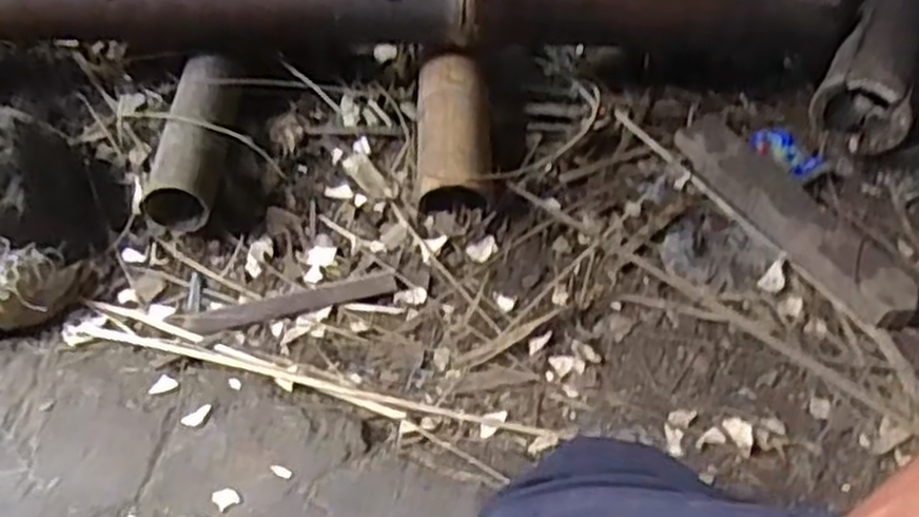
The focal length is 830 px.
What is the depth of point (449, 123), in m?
0.837
